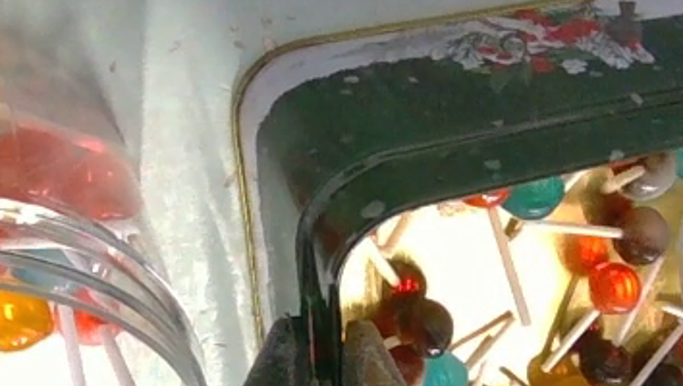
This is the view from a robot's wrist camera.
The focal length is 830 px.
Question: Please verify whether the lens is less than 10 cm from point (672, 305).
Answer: no

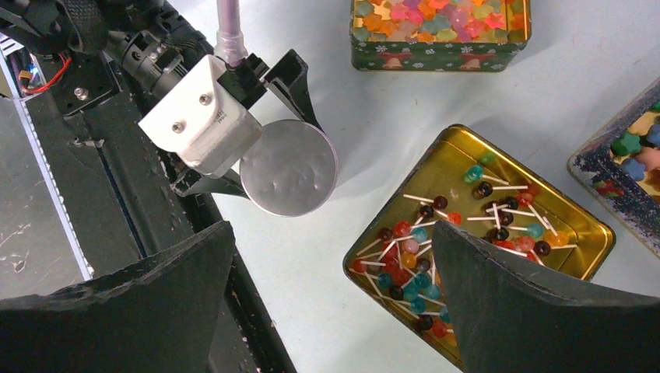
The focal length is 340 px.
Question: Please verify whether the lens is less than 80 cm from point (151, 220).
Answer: yes

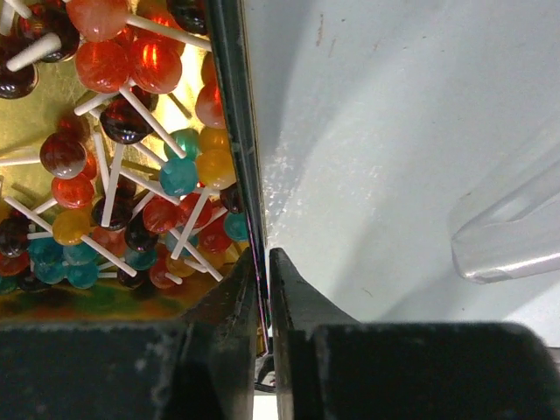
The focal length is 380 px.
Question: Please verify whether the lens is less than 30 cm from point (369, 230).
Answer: yes

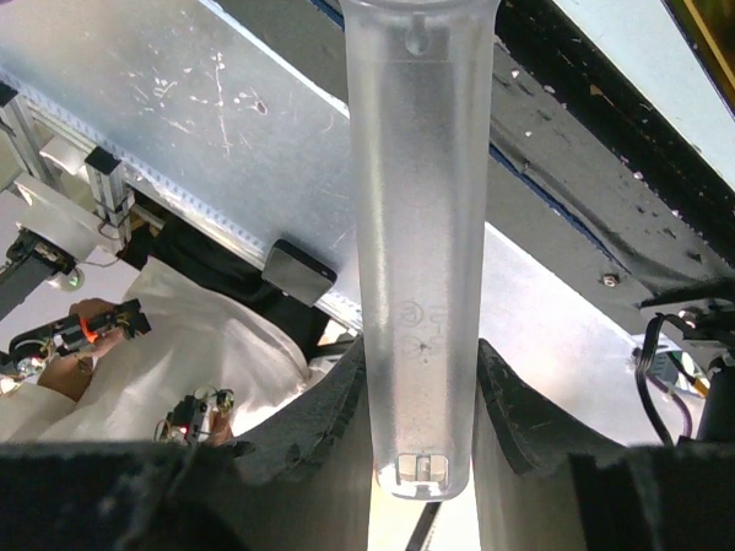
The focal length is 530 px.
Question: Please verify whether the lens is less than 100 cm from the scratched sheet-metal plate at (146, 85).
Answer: yes

